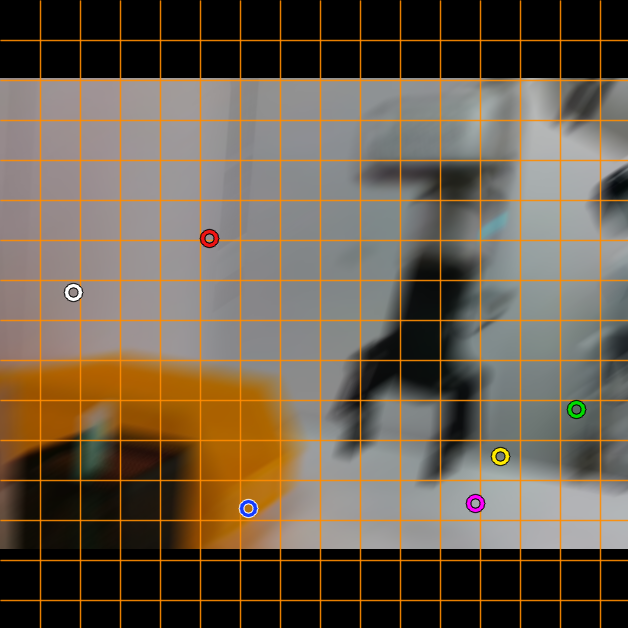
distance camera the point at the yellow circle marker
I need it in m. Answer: 2.450 meters
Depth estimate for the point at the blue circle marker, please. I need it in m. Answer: 0.469 meters
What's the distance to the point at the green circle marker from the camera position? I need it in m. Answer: 2.325 meters
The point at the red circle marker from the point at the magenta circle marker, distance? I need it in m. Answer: 0.497 meters
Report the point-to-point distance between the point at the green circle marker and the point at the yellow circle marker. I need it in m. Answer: 0.351 meters
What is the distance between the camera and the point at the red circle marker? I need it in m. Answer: 0.860 meters
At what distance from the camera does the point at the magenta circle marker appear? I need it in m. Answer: 0.639 meters
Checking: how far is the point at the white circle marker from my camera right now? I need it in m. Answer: 0.621 meters
